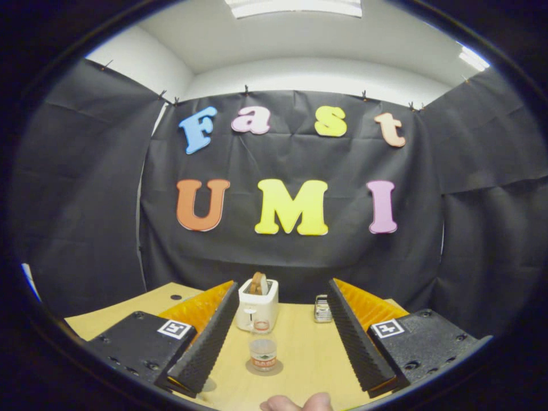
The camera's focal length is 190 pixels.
**Estimate the camera's range to the toaster at (257, 308). Measure in centimeters.**
It's roughly 47.8 cm from the lens.

**Of the point at (181, 209) and the worktop at (305, 348), which sits deeper in the scene?**
The point at (181, 209) is the more distant one.

**Check which of the point at (353, 199) and the point at (196, 133) is farther from the camera.**
The point at (196, 133) sits farther back.

**Give the depth of the point at (152, 184) relative to the camera. Measure in centimeters.**
It's about 98.3 cm away.

**What's the depth of the point at (180, 92) in this frame? Measure in centimeters.**
It's about 125.8 cm away.

**need distance the point at (181, 209) to the point at (353, 199)
Measure in centimeters.**
Approximately 92.0 cm.

